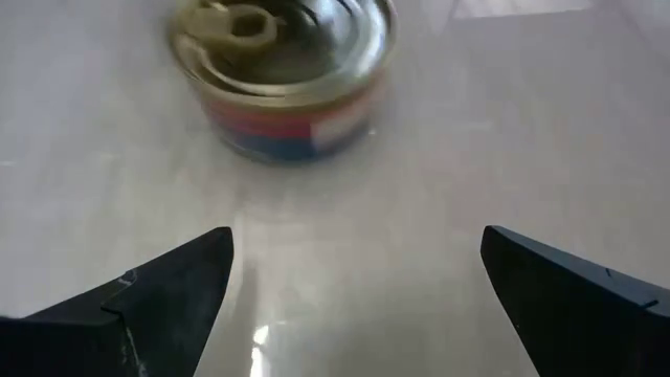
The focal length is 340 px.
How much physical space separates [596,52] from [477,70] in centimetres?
7.3

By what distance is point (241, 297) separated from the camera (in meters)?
0.118

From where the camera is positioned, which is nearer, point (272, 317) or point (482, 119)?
point (272, 317)

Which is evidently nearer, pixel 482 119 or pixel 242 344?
pixel 242 344

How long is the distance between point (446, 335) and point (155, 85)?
0.555ft

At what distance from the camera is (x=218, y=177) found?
5.57 inches

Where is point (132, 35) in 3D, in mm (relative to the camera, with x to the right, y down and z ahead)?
(-111, -84, 185)

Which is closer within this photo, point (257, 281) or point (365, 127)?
point (257, 281)

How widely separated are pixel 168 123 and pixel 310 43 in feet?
0.257

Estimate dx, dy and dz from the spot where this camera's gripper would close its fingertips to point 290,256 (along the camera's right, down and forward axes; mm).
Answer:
(-27, 6, 17)

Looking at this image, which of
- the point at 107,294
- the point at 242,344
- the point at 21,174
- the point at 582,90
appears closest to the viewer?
the point at 107,294

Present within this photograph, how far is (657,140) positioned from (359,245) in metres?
0.151

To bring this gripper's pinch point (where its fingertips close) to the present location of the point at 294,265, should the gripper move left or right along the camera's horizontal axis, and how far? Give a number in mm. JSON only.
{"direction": "left", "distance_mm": 25}

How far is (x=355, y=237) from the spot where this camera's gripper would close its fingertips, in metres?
0.021

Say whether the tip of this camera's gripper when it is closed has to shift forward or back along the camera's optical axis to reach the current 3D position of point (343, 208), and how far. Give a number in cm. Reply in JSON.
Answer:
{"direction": "forward", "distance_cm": 2.7}

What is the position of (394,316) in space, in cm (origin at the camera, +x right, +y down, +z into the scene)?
(2.0, 4.4, 11.6)

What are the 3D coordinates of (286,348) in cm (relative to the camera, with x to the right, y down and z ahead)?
(-1.6, 5.2, 11.1)

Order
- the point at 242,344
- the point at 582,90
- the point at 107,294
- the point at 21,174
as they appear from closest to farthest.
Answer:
the point at 107,294 < the point at 242,344 < the point at 21,174 < the point at 582,90

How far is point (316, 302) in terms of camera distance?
118mm

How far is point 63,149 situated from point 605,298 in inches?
7.59

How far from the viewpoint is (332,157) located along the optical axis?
5.82 inches

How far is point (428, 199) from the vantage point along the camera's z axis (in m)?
0.139

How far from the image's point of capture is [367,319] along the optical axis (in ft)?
0.379

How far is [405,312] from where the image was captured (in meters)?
0.117

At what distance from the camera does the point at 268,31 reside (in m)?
0.121

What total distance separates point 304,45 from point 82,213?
0.353ft

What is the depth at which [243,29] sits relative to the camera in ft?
0.409
